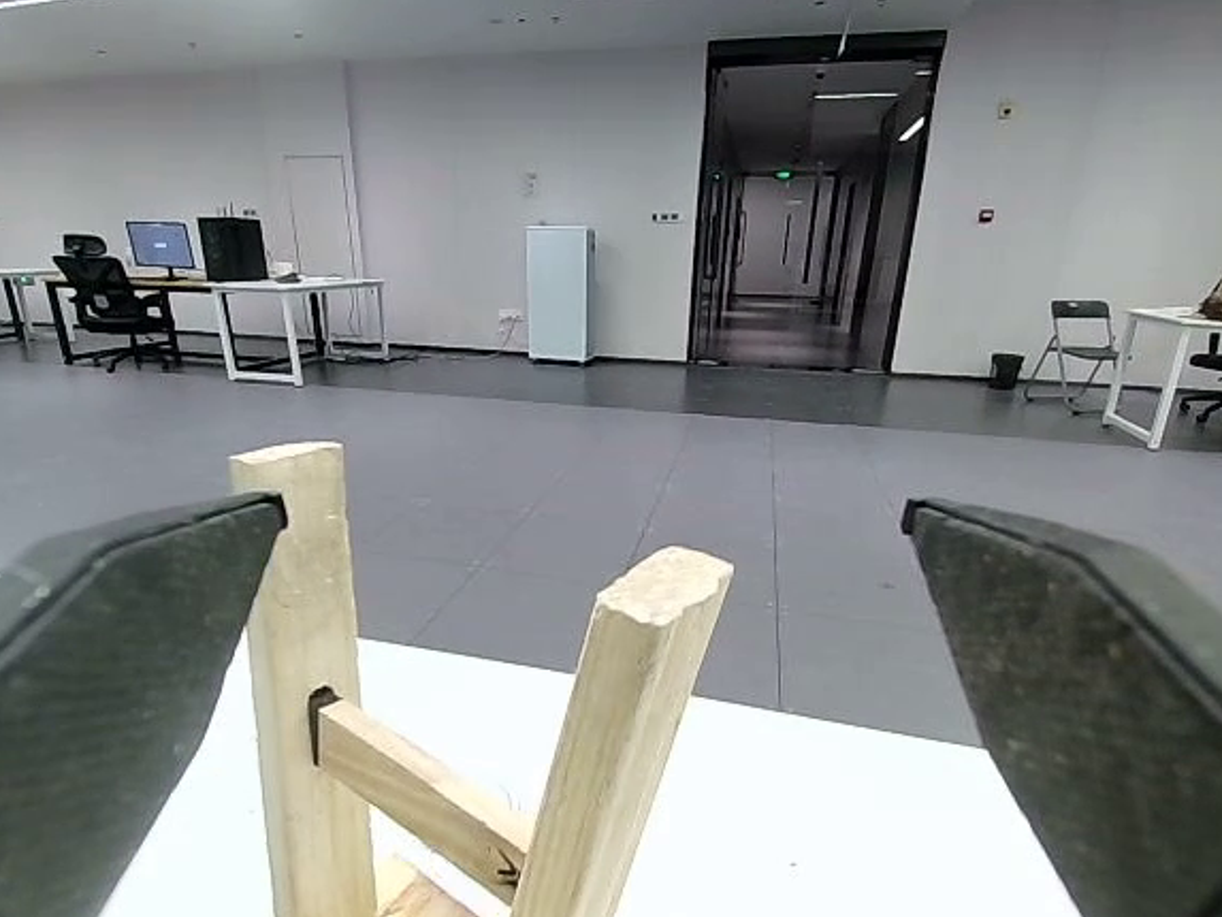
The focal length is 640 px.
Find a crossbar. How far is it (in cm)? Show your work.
Position in the image: (410, 775)
Edges: (399, 825), (443, 765)
Apparent size = √((443 − 399)² + (825 − 765)²) = 74 px
Actual size ≈ 2.2 cm
Distance from the camera = focal length × actual size ÷ apparent size = 640 × 2.2 ÷ 74 = 19.0 cm
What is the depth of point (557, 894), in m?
0.14
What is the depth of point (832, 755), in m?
0.42
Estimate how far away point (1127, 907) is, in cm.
5.7
